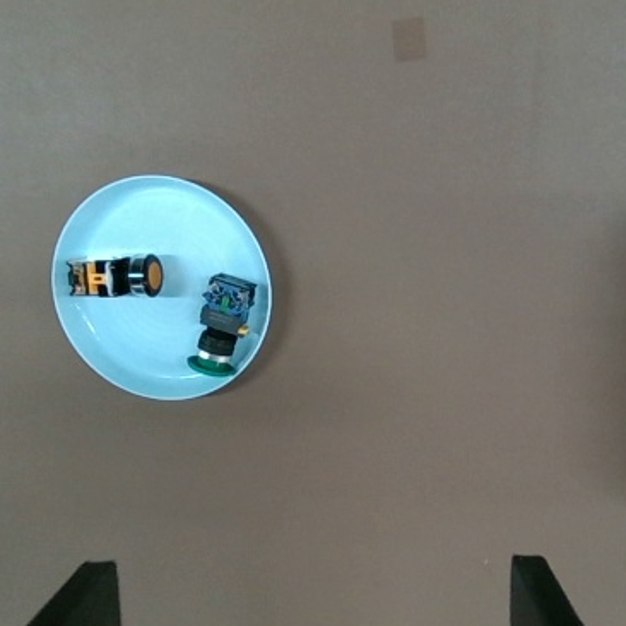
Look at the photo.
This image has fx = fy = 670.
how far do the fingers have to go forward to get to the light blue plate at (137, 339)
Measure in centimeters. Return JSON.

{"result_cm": 40.0}

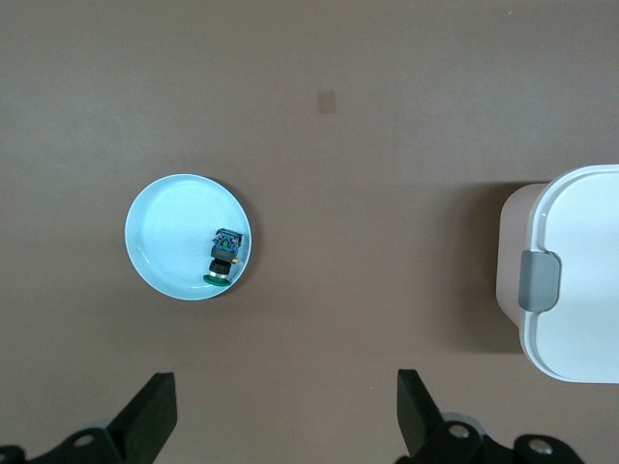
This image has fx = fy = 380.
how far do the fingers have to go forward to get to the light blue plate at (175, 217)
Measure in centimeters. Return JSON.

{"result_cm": 39.0}

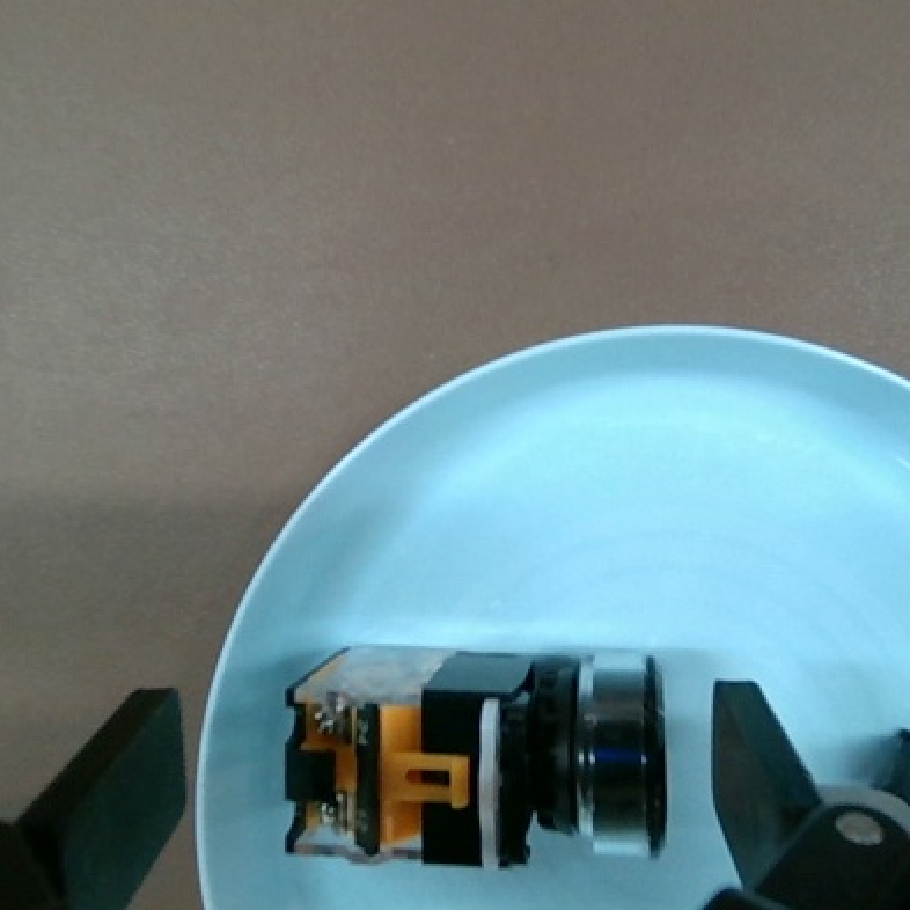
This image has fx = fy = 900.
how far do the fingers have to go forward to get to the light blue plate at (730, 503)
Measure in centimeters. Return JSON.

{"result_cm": 1.9}

